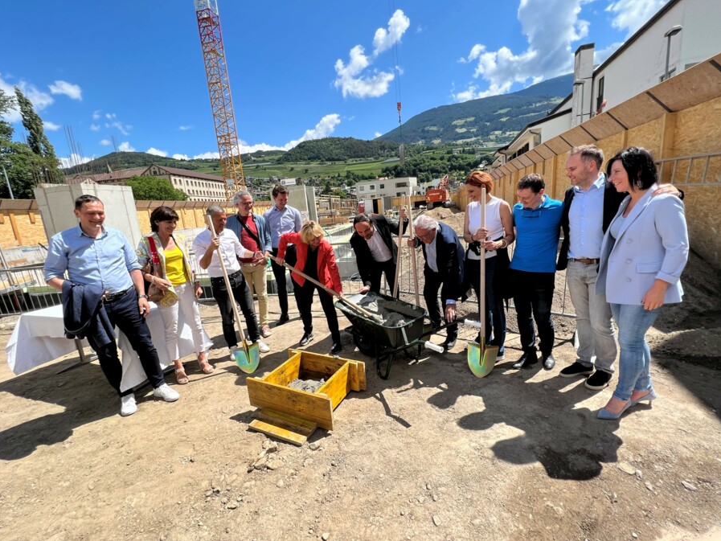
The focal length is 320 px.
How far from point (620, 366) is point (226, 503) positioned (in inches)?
116

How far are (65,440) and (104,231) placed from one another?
1.90 m

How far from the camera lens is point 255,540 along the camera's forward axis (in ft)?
6.13

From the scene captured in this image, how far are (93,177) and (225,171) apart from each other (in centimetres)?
3150

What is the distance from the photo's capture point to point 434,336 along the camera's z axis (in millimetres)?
4427

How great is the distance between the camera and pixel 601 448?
2.30 metres

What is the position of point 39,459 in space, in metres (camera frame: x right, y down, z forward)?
(-2.65, 1.56, 2.66)

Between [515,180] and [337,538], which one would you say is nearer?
[337,538]

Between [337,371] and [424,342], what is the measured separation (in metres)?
0.97

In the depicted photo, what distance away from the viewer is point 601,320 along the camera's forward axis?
274 centimetres

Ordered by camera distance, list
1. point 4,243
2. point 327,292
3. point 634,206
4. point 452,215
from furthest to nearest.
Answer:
point 452,215, point 4,243, point 327,292, point 634,206

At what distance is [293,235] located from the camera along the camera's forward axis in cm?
412

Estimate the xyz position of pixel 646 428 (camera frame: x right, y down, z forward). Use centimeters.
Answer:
(216, 120, 244)

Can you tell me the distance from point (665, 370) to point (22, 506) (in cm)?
548

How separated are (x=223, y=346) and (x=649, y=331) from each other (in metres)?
5.60

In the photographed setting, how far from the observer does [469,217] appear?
137 inches

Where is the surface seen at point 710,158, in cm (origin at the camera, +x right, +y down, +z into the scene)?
(547, -174, 505)

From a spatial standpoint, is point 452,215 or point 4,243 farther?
point 452,215

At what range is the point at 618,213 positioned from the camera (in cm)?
238

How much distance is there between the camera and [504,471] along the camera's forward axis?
86.3 inches

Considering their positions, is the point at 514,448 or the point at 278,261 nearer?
the point at 514,448

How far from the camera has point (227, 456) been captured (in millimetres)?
2539

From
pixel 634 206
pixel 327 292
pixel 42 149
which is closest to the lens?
pixel 634 206
